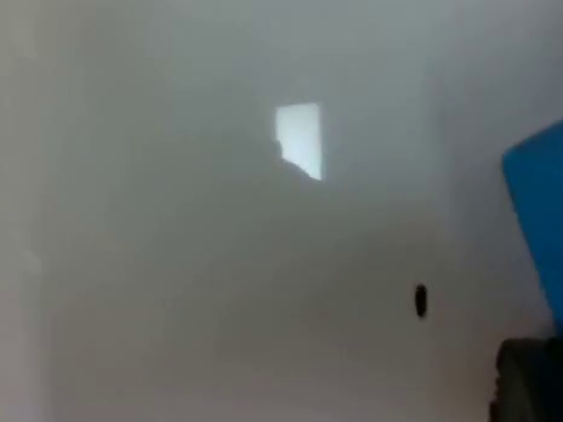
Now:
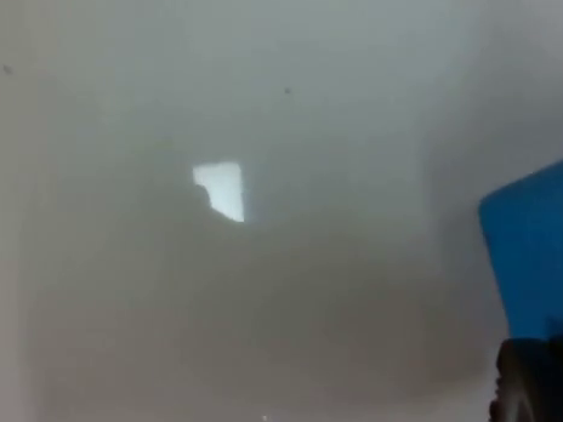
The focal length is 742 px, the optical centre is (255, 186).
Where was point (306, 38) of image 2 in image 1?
out of view
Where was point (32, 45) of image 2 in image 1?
out of view
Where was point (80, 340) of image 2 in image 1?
[485, 155]
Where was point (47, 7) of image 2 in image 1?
out of view
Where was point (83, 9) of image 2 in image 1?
out of view
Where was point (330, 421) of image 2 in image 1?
out of view
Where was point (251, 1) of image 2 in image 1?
out of view
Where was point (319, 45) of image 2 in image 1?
out of view
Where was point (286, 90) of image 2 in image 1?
out of view
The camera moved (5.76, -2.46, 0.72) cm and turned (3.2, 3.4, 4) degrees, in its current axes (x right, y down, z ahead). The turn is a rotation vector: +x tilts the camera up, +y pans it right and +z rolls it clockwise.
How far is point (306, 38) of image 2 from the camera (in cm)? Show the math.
Same point in image 1: out of view, so can't triangulate
Depth by eye: about 12.8 cm
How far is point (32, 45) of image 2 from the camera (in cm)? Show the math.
Same point in image 1: out of view, so can't triangulate
Depth by eye: about 11.3 cm
